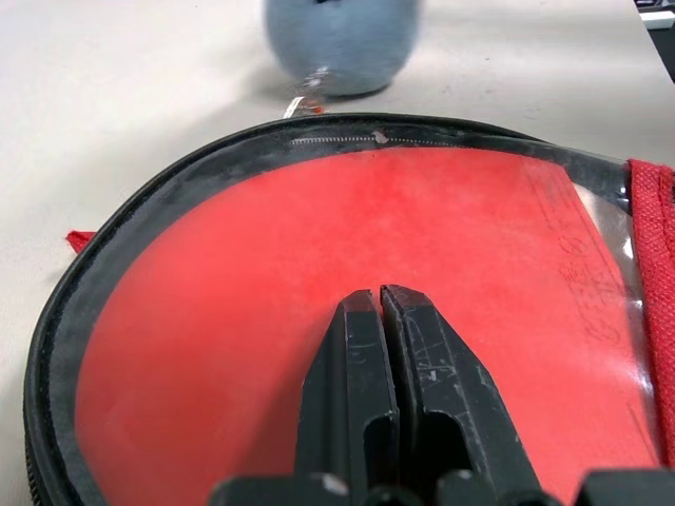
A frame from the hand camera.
camera-to-surface at (249,85) distance: 22 cm.
the surface at (167,257) z distance from camera: 12 cm.
the surface at (247,162) vs the surface at (567,248) closest: The surface at (567,248).
the surface at (55,263) depth value: 15 cm.
Euclidean distance the surface at (567,248) to the surface at (249,85): 18 cm.
the surface at (248,188) depth (from camera): 14 cm.
